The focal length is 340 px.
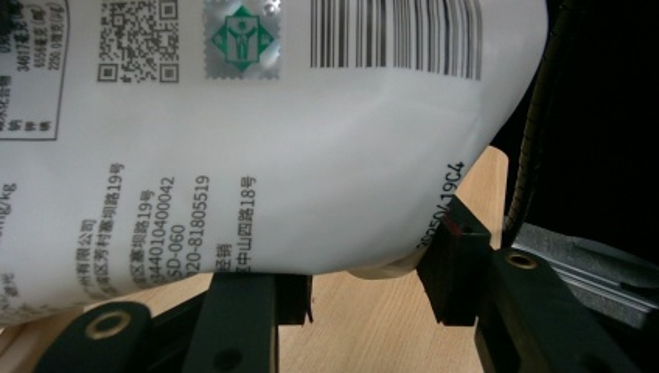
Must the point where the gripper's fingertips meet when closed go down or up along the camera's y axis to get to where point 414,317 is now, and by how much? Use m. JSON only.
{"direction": "down", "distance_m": 0.070}

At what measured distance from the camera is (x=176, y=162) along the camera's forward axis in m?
0.061

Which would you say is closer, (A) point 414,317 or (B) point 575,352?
(B) point 575,352

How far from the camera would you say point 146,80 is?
0.061m

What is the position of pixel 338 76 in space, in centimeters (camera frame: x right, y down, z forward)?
(0.2, -2.0, 6.2)

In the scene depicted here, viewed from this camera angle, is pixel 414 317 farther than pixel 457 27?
Yes

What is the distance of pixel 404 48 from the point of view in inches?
2.47

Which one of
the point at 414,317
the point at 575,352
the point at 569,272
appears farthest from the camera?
the point at 569,272

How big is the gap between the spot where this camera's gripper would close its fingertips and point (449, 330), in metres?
0.126

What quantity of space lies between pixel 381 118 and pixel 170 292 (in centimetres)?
18.7

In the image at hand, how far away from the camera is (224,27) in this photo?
0.061m

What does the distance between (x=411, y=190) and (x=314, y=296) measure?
0.156 m

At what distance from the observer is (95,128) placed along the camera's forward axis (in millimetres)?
60

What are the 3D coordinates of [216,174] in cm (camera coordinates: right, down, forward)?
(-2.0, -0.2, 6.1)

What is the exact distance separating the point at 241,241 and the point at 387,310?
16.2 cm

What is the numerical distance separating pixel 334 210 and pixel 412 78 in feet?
0.094

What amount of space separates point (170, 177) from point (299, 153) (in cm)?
2.4

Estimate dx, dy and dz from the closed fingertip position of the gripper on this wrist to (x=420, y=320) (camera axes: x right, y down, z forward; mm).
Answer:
(44, 71, 85)

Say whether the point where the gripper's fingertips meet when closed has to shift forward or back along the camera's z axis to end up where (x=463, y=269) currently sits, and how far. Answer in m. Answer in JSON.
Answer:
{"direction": "back", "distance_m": 0.041}

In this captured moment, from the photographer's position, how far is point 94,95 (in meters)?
0.060

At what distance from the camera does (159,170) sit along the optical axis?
0.061 meters

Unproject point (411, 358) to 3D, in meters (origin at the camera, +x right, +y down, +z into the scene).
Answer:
(0.043, 0.091, 0.179)

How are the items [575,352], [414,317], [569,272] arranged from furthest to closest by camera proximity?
[569,272]
[414,317]
[575,352]

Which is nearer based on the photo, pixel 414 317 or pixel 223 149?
pixel 223 149

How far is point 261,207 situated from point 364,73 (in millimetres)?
31

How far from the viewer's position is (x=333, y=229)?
0.065m

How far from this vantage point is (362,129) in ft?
0.205
